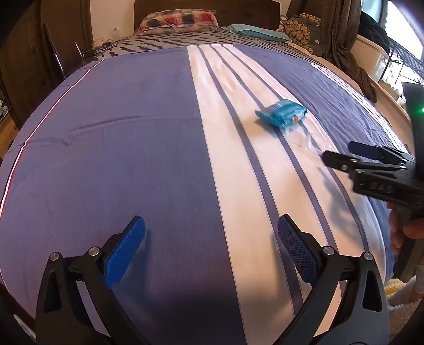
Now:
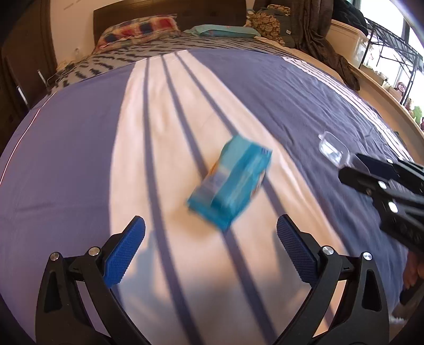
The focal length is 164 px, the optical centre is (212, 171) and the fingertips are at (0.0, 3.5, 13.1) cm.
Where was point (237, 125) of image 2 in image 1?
[281, 95]
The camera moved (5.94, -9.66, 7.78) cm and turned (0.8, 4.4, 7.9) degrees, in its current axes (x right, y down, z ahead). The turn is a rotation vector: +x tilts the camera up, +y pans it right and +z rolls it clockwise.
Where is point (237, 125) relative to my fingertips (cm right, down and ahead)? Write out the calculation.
Match in image 1: (281, 95)
Lens distortion: too large to triangulate
Depth ~ 20.7 cm
Right of the camera ~ 3.2 cm
Down from the camera ~ -6.0 cm
From the fingertips = (right, down, depth) - fingertips = (3.2, -6.0, 20.7) - (0.0, 3.5, 13.1) = (3.2, -9.5, 7.6) cm
Is that point where the fingertips would close? no
